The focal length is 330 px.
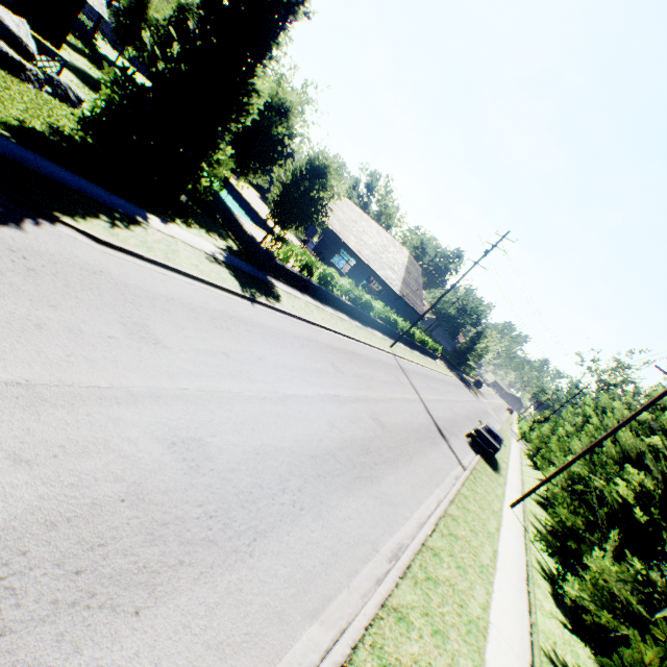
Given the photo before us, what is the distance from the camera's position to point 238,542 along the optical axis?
14.8 feet

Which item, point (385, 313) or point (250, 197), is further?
point (250, 197)

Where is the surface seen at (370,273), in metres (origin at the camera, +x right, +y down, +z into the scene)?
(3.96, -6.42, 35.72)

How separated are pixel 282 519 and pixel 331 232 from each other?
36.8 m

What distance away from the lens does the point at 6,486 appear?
10.5 ft

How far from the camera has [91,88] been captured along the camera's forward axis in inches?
761

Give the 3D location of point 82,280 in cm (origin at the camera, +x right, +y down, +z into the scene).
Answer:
(-466, -98, 620)

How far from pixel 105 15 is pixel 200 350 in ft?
68.5

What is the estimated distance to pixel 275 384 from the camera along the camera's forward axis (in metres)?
8.59

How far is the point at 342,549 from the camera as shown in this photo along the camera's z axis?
584 centimetres

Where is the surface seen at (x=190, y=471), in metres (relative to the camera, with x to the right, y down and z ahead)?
(-2.06, 1.98, 4.79)

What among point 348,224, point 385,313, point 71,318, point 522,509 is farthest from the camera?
point 348,224

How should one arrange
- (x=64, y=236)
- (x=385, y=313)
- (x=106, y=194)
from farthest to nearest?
(x=385, y=313) → (x=106, y=194) → (x=64, y=236)

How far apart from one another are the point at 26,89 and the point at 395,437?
1768cm

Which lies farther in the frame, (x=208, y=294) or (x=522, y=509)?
(x=522, y=509)

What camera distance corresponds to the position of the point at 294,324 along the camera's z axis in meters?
13.6

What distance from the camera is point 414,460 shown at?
1176 centimetres

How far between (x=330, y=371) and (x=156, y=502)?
8.58 metres

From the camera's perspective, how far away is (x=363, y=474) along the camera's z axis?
329 inches

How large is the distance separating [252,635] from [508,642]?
6.64 m

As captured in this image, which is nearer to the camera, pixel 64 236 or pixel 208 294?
pixel 64 236

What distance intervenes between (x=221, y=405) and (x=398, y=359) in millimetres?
21181

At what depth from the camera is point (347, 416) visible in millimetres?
10383
